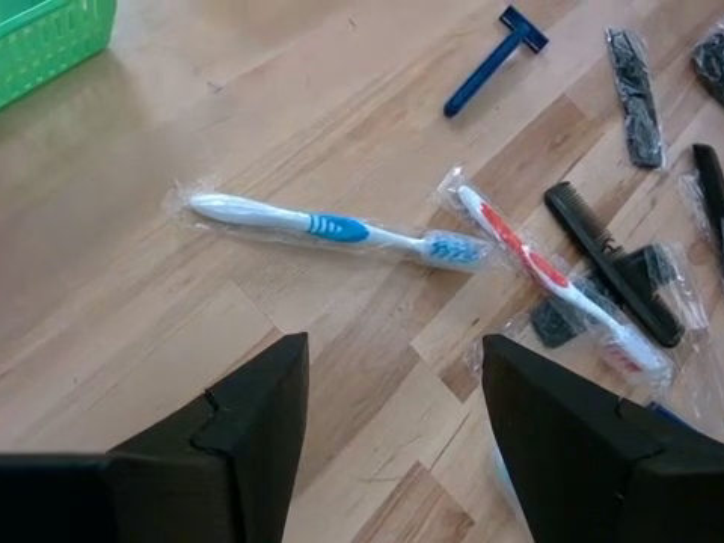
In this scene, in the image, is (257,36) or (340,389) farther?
(257,36)

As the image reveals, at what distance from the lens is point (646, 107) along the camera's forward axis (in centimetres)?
38.5

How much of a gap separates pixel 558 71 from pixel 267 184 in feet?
0.81

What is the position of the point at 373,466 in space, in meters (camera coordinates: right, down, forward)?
(0.005, 0.097, 0.243)

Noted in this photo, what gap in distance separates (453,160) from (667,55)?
0.837 feet

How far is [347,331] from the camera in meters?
0.26

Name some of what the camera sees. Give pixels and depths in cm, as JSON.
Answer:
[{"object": "wrapped toothbrush", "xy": [332, 230], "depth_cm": 26.1}]

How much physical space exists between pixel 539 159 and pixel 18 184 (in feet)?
1.01

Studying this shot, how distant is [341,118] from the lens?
0.30m

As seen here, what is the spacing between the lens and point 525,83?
1.170 feet

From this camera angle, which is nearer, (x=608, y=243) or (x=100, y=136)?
(x=100, y=136)

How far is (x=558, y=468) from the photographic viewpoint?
7.3 centimetres

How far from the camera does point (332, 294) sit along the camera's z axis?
26.3cm

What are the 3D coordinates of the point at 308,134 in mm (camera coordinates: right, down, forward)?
(-32, -80, 287)

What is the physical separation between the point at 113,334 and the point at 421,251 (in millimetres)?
163

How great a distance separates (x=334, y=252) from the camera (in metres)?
0.27

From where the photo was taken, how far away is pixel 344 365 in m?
0.25

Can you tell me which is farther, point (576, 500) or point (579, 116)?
point (579, 116)
